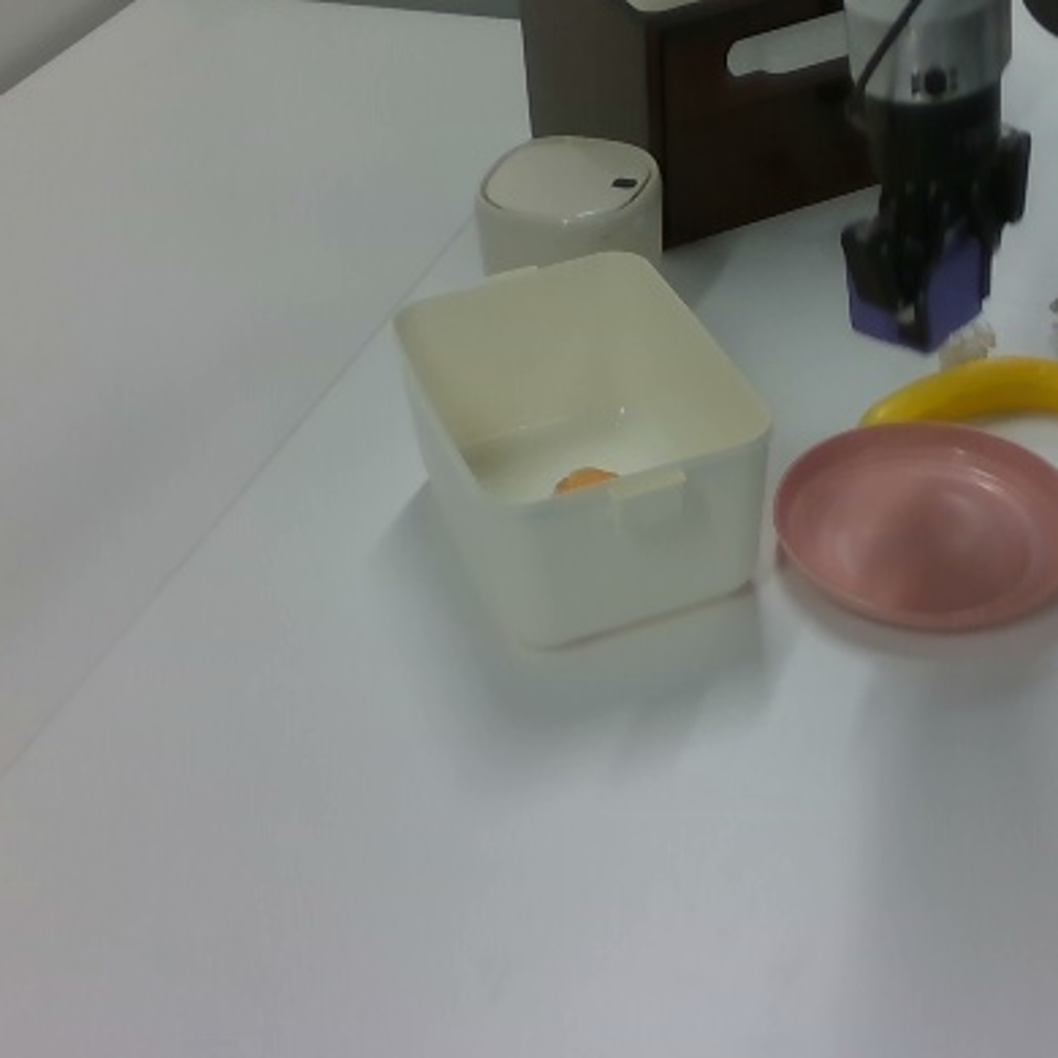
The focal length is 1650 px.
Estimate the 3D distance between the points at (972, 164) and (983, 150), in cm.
0.9
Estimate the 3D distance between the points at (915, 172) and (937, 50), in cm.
8.1
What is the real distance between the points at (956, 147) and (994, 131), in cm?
2.8
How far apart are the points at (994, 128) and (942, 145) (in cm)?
3.4
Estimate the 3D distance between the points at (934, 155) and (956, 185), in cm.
5.4
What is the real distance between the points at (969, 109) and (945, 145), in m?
0.023
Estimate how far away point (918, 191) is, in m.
0.934
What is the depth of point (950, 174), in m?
0.913
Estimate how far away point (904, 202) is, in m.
0.932
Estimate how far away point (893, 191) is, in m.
0.933
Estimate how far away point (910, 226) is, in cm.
94.4
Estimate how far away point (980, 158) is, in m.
0.914
